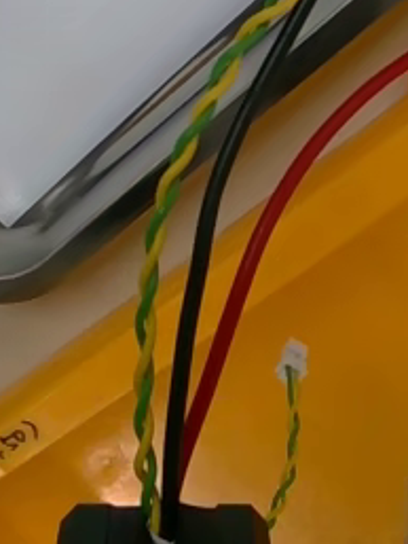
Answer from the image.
The distance from the camera to the spot at pixel (41, 223) is 0.288 meters.
The spot at pixel (371, 428) and the spot at pixel (127, 407) are 0.092 meters apart.
The z-distance from the camera to the spot at pixel (371, 428) is 0.332 meters.
Seen from the camera, the spot at pixel (127, 407) lies at a depth of 0.332 meters.
